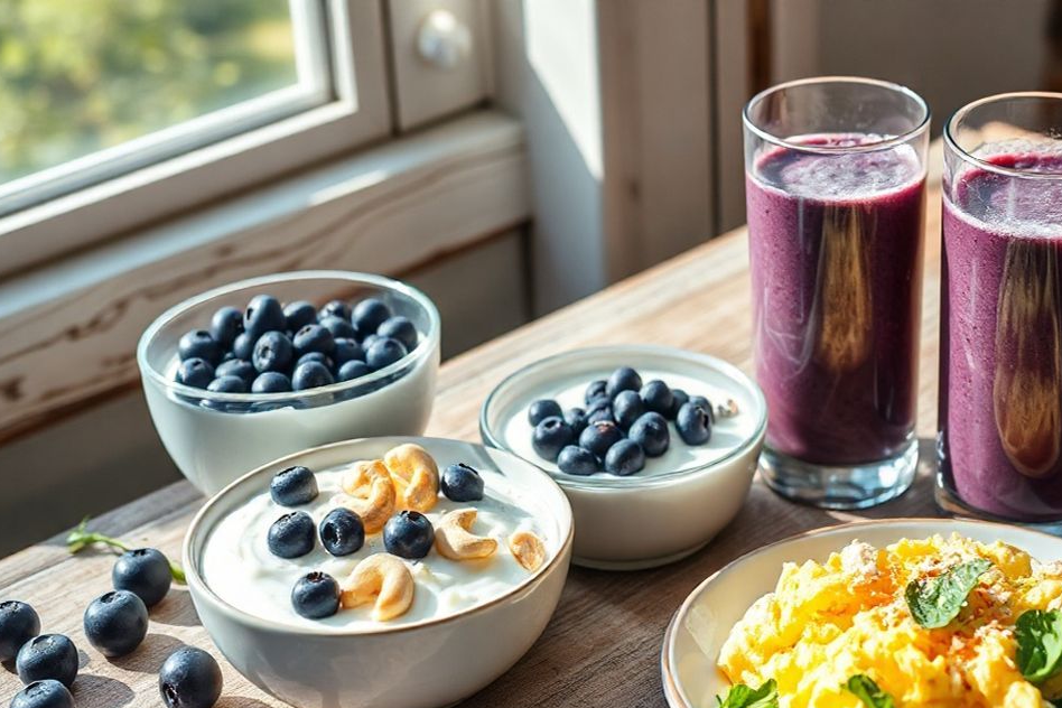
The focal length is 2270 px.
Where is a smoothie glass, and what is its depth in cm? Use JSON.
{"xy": [1037, 307], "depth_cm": 80.3}
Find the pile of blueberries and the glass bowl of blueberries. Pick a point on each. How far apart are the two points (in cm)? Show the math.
Pile of blueberries: pixel (291, 345), depth ≈ 87.9 cm
Glass bowl of blueberries: pixel (286, 370), depth ≈ 87.4 cm
Offset across the image ≈ 1.0 cm
Depth offset = 87.9 - 87.4 = 0.5 cm
Total distance = √(offset across the image² + depth offset²) = √(1.0² + 0.5²) = 1.1 cm
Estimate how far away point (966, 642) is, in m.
0.719
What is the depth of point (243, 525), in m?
0.798
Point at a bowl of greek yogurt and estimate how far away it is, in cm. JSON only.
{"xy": [379, 574], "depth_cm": 75.6}
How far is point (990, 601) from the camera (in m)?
0.739
